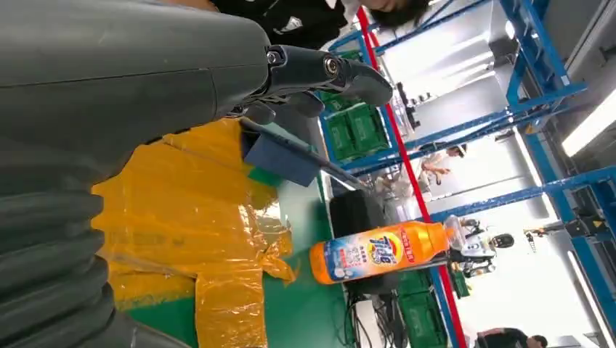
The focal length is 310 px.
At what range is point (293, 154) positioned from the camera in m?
0.61

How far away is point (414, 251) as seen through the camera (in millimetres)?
566

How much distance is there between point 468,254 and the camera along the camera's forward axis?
3595mm

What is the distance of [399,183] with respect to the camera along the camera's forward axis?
407.6cm

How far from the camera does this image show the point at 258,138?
1.714 ft

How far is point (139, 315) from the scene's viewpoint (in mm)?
294

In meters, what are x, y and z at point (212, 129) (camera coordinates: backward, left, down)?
(-0.483, 0.156, -0.072)

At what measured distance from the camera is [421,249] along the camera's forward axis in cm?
56.3

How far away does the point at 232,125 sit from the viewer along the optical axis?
0.54 meters
